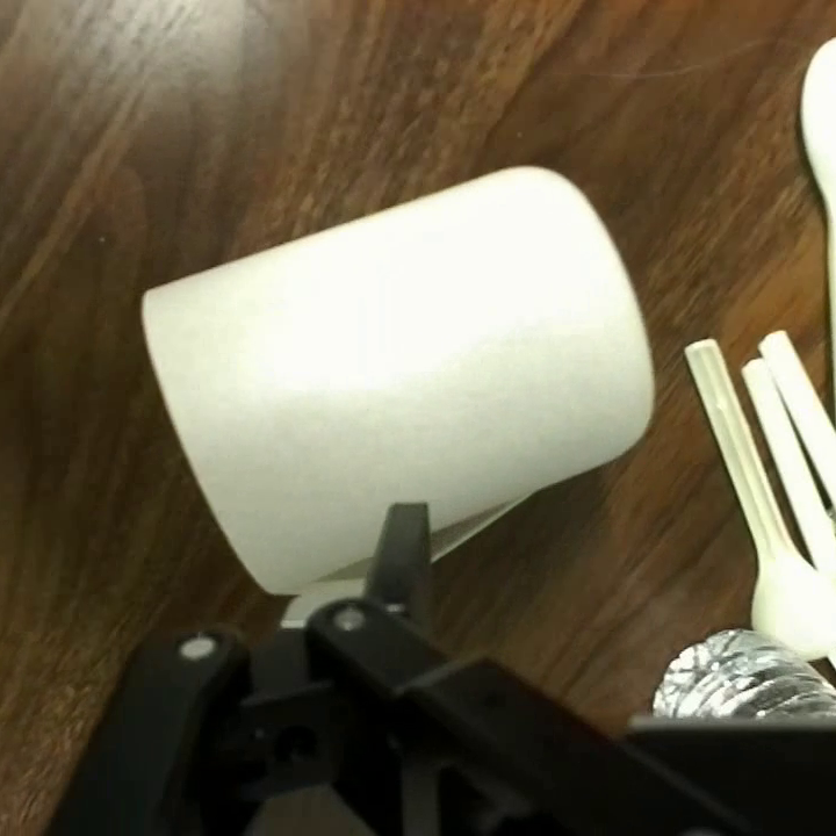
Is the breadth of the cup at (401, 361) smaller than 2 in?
no
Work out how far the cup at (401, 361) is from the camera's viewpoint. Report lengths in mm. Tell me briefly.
The estimated depth of the cup at (401, 361) from the camera is 177 mm.
